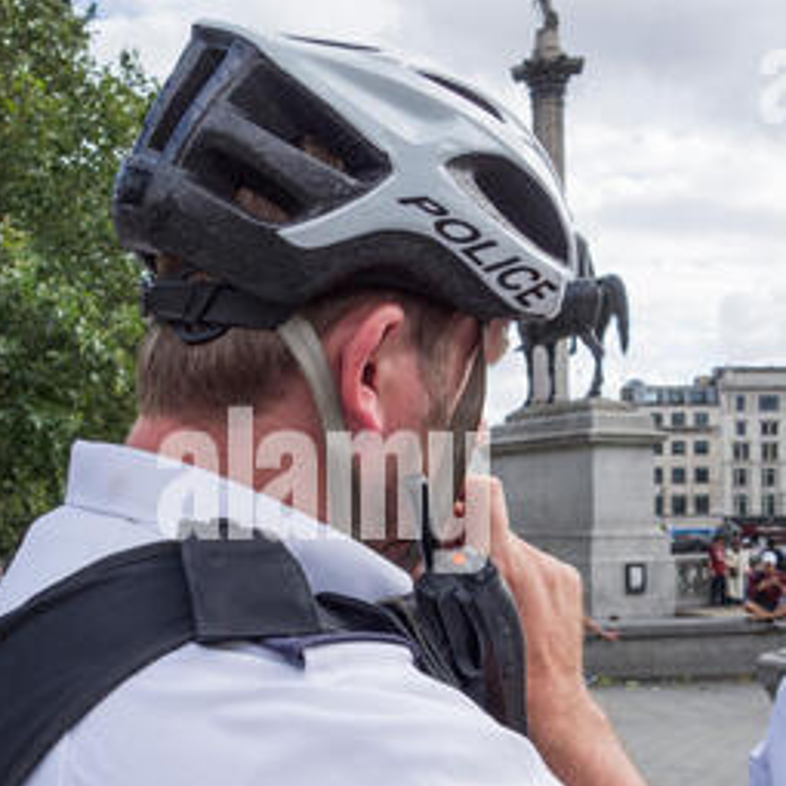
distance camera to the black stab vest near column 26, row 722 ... 87.2 cm.
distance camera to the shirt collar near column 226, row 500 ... 96.2 cm.
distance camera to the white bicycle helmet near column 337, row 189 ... 108.6 cm.
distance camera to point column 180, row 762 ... 83.7 cm.
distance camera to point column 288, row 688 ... 85.9 cm.
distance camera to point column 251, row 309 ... 103.6 cm.
